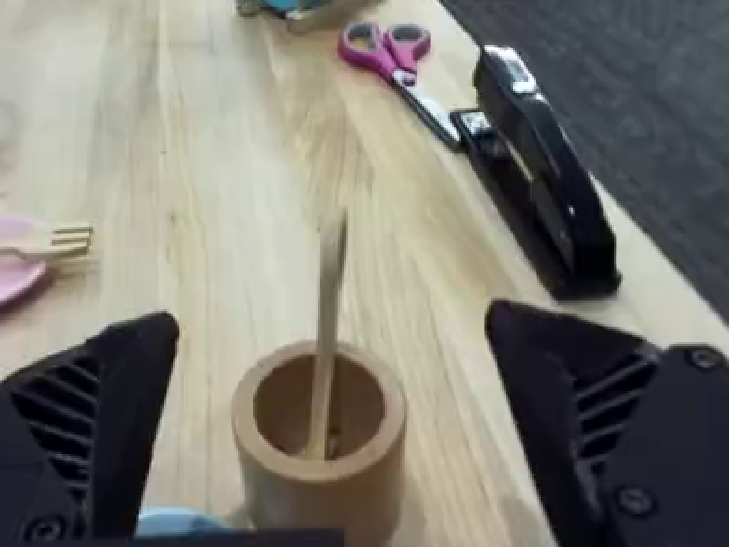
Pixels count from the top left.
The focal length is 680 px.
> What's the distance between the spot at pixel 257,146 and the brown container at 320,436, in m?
0.270 m
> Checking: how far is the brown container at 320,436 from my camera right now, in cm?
23.3 cm
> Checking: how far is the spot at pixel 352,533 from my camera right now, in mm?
224 mm
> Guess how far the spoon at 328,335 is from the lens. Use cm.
23.0 cm
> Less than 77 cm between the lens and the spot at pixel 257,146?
Yes
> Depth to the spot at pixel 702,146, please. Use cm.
204.5 cm
